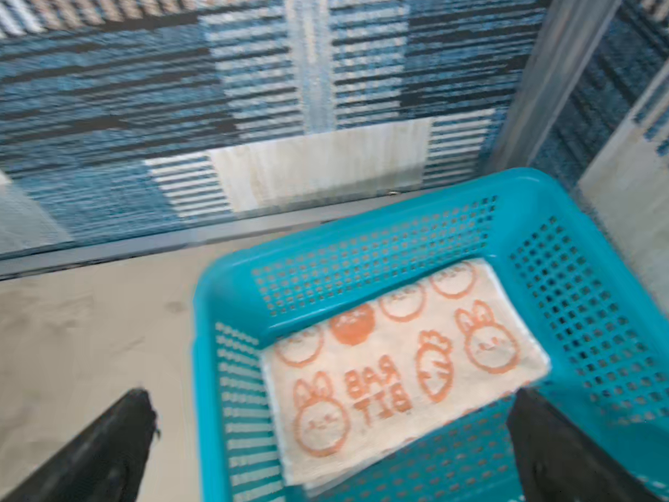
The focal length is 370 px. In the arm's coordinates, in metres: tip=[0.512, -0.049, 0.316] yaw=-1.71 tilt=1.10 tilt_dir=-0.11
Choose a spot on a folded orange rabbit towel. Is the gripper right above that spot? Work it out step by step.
Folded orange rabbit towel: pixel (404, 369)
Spot straight below the gripper: (349, 472)
Gap right in the picture ≈ 0.057 m
Gap up in the picture ≈ 0.077 m
Picture right, in the arm's axes = (cos(yaw), sin(yaw)) = (cos(-1.71), sin(-1.71)) = (-0.139, -0.990)
Picture up, in the arm's axes = (-sin(yaw), cos(yaw)) = (0.990, -0.139)
Move = gap right × picture right + gap up × picture up = 0.057 × (-0.139, -0.990) + 0.077 × (0.990, -0.139) = (0.068, -0.067) m
Target = tip + move = (0.512, -0.049) + (0.068, -0.067) = (0.580, -0.116) m
Length of the move = √(0.068² + (-0.067)²) = 0.095 m
Lined up (within 0.02 m)? 0.095 ≥ 0.02, so no
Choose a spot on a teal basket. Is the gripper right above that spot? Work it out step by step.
Teal basket: pixel (596, 314)
Spot straight below the gripper: (349, 472)
Gap right in the picture ≈ 0.221 m
Gap up in the picture ≈ 0.102 m
Picture right, in the arm's axes = (cos(yaw), sin(yaw)) = (cos(-1.71), sin(-1.71)) = (-0.139, -0.990)
Picture up, in the arm's axes = (-sin(yaw), cos(yaw)) = (0.990, -0.139)
Move = gap right × picture right + gap up × picture up = 0.221 × (-0.139, -0.990) + 0.102 × (0.990, -0.139) = (0.070, -0.233) m
Target = tip + move = (0.512, -0.049) + (0.070, -0.233) = (0.582, -0.282) m
Length of the move = √(0.070² + (-0.233)²) = 0.243 m
Lined up (within 0.02 m)? 0.243 ≥ 0.02, so no
